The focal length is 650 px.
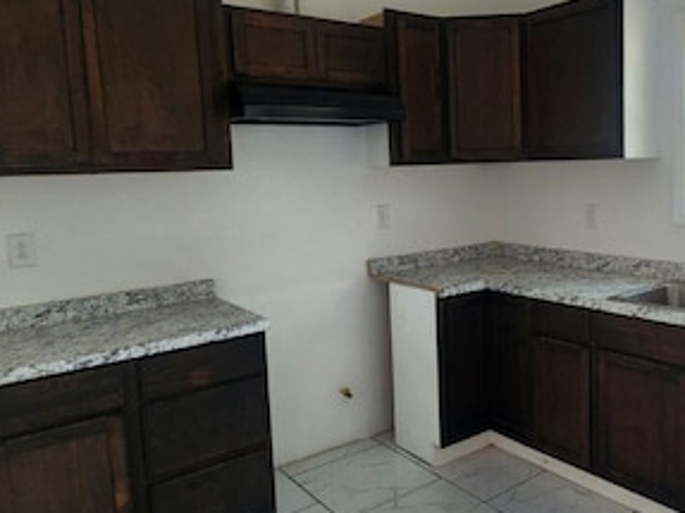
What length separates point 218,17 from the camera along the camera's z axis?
8.65ft

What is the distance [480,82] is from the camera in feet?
10.4

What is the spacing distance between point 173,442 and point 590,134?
2085 millimetres

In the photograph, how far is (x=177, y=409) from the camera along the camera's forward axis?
2.49 metres

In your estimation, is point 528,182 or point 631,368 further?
point 528,182

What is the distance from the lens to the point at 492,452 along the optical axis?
327 cm

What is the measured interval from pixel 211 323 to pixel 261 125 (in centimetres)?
101

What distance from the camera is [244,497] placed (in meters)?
2.65

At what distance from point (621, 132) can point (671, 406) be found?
1183 millimetres

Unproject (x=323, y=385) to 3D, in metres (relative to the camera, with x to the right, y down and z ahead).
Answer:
(-0.07, 0.65, 3.46)

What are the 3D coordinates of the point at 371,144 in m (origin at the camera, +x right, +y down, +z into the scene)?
(0.16, -0.57, 3.31)

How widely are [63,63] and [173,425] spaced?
4.21ft

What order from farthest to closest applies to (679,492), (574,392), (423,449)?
(423,449) > (574,392) > (679,492)

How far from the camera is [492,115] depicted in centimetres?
318

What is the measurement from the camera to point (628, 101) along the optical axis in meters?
2.65

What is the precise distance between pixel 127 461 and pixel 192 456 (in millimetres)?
210

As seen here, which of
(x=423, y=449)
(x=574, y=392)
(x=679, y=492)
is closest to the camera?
(x=679, y=492)

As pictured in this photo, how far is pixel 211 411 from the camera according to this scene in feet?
8.38

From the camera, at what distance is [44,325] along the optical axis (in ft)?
9.09

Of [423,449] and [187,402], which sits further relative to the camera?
[423,449]

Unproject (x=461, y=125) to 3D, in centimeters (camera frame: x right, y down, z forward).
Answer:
(60, -66, 320)

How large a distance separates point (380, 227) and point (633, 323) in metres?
1.51
